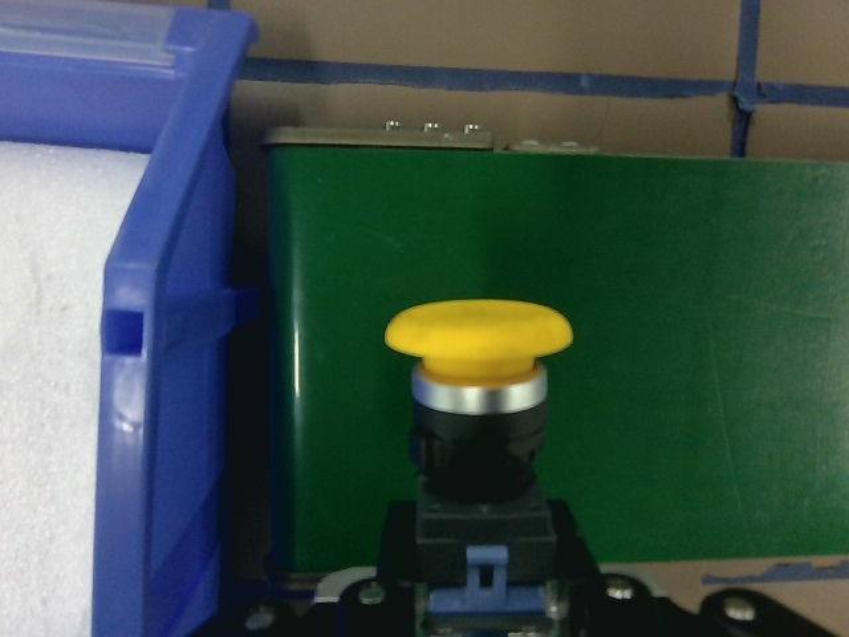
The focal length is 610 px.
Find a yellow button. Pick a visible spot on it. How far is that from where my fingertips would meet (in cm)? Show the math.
Where the fingertips would meet: at (475, 541), depth: about 16.0 cm
Yellow button: at (482, 341), depth: about 12.4 cm
Forward = object depth - fingertip depth = 12.4 - 16.0 = -3.6 cm
Right of the fingertips: about -0.1 cm
Down from the fingertips: about -5.3 cm
Straight-line distance = sqrt(forward^2 + right^2 + down^2) = sqrt((-3.6)^2 + (-0.1)^2 + (-5.3)^2) = 6.4 cm
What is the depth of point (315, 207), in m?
0.212
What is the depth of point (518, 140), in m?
0.286
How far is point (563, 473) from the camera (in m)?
0.226
